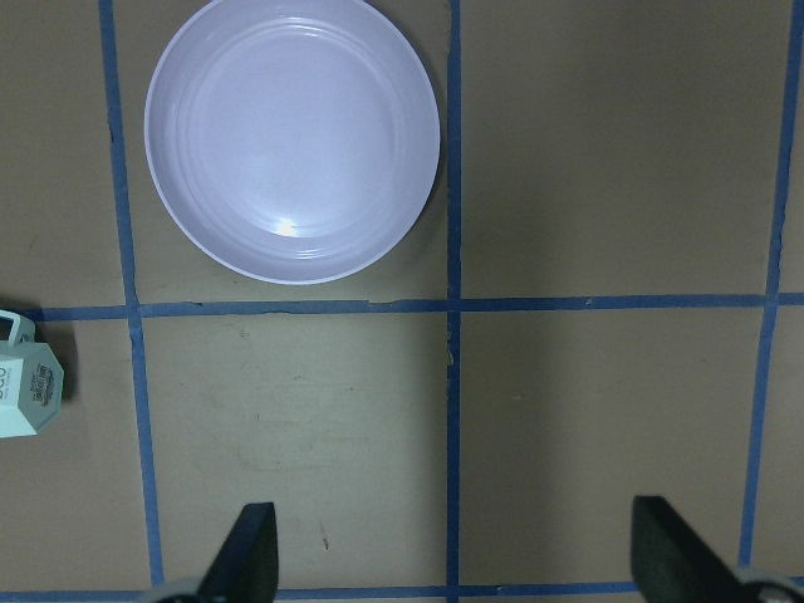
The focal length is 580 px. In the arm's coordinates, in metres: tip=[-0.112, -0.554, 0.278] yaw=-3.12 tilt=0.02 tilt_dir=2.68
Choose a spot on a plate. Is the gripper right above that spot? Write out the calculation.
Plate: at (292, 140)
Going straight down, the gripper lands at: (418, 333)
Offset right in the image ~ -0.088 m
Offset up in the image ~ 0.145 m
Image right, in the arm's axes = (cos(yaw), sin(yaw)) = (cos(-3.12), sin(-3.12)) = (-1.000, -0.022)
Image up, in the arm's axes = (-sin(yaw), cos(yaw)) = (0.022, -1.000)
Move = offset right * image right + offset up * image up = -0.088 * (-1.000, -0.022) + 0.145 * (0.022, -1.000) = (0.091, -0.143) m
New position = tip + move = (-0.112, -0.554) + (0.091, -0.143) = (-0.021, -0.697) m
Length of the move = sqrt(0.091**2 + (-0.143)**2) = 0.169 m
Lined up (within 0.02 m)? 0.169 >= 0.02, so no
